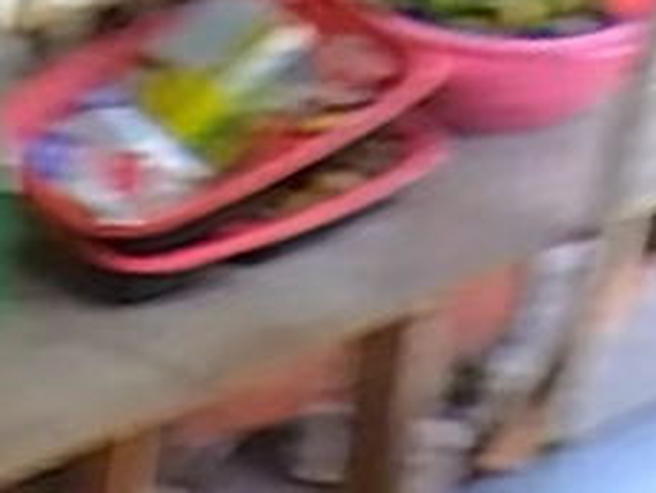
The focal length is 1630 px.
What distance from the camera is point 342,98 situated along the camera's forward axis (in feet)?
2.75

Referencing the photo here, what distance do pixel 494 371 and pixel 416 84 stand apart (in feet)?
3.59

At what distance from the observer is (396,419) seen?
1.01 meters

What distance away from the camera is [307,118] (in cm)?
83.0

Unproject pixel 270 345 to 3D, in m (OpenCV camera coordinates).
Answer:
(-0.029, 0.050, 0.827)

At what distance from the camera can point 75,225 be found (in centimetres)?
78.0

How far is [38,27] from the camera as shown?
0.85 m

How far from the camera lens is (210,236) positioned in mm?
793

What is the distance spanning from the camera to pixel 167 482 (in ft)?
6.06

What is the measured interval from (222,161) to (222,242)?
0.05m

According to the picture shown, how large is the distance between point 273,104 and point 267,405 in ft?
3.33

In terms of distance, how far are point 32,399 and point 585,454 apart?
35.8cm

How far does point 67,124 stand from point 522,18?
0.30m

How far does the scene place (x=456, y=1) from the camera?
99.9 centimetres

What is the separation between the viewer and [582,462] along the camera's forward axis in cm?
94.9

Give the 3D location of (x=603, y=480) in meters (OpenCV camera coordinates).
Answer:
(0.156, 0.133, 0.938)

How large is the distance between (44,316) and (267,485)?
1091 millimetres

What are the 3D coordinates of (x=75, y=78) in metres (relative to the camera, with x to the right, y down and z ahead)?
(-0.133, -0.089, 0.857)
